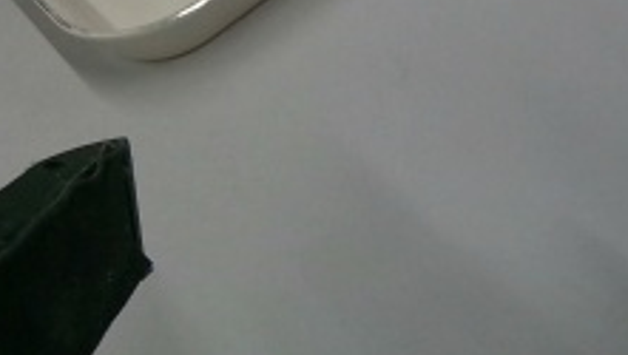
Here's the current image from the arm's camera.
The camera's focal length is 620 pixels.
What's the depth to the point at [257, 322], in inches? 5.3 in
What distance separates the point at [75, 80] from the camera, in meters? 0.185 m
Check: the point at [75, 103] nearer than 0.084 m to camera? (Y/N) N
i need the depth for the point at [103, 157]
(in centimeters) 8.4 cm
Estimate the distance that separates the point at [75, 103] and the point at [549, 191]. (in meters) 0.130 m
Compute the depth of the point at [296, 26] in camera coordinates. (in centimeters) 17.6 cm
